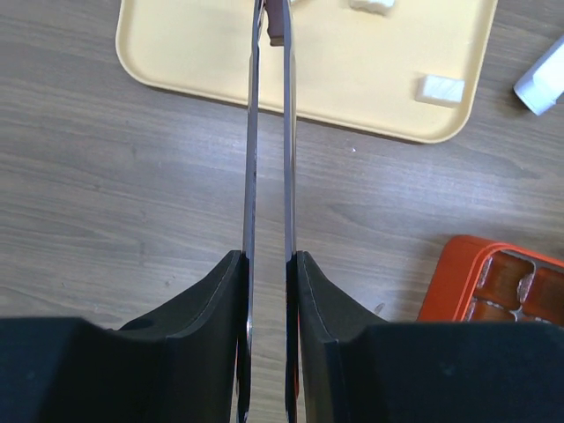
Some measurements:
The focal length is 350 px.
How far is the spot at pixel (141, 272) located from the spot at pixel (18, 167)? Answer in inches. 5.7 in
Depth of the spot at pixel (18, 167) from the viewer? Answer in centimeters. 30.8 cm
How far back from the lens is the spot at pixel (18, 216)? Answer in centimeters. 31.1 cm
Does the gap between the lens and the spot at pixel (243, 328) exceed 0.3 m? No
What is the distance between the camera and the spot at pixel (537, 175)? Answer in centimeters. 31.2 cm
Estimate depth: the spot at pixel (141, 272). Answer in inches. 12.5 in
